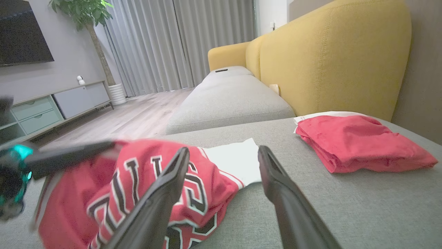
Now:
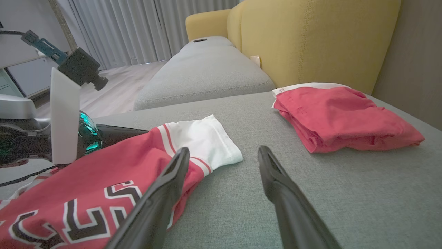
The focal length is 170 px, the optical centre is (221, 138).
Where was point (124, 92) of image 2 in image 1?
[151, 117]
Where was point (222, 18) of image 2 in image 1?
[241, 50]
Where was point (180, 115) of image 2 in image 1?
[212, 139]
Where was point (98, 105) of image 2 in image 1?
[128, 128]
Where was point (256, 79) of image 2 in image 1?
[276, 106]
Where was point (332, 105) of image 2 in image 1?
[348, 131]
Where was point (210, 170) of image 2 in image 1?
[243, 185]
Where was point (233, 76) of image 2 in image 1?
[254, 104]
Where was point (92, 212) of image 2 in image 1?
hidden
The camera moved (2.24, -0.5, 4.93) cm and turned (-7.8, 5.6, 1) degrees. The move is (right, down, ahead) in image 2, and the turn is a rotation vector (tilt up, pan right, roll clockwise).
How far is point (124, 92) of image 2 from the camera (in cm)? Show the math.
In image 1: (151, 117)
Lens distortion: small
Without the rotation = (151, 117) rotated by (7.8, -5.6, -1) degrees = (128, 93)
Parallax in x = 128 - 124 = 4 px, too small to triangulate
Estimated depth: about 191.5 cm
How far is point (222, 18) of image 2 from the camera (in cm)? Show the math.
In image 1: (241, 50)
Lens distortion: small
Without the rotation = (241, 50) rotated by (7.8, -5.6, -1) degrees = (223, 19)
Parallax in x = 223 - 222 = 1 px, too small to triangulate
Estimated depth: about 242.8 cm
